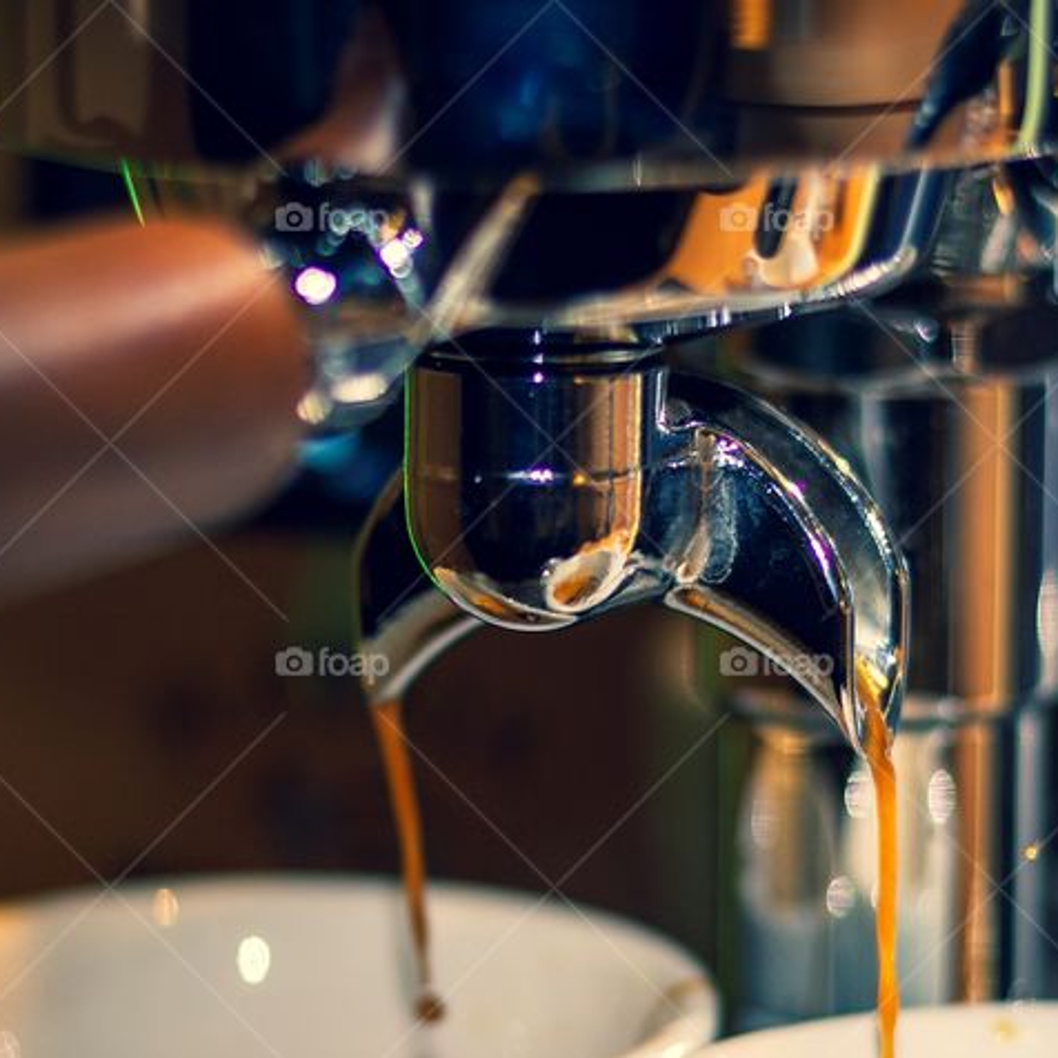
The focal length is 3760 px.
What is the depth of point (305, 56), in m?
0.260
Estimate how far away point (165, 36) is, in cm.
26.4
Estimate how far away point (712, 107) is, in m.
0.259
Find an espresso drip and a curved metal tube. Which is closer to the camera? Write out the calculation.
Espresso drip: pixel (407, 847), depth ≈ 35.2 cm
Curved metal tube: pixel (627, 523), depth ≈ 29.2 cm
Comparison: 29.2 < 35.2
Answer: curved metal tube
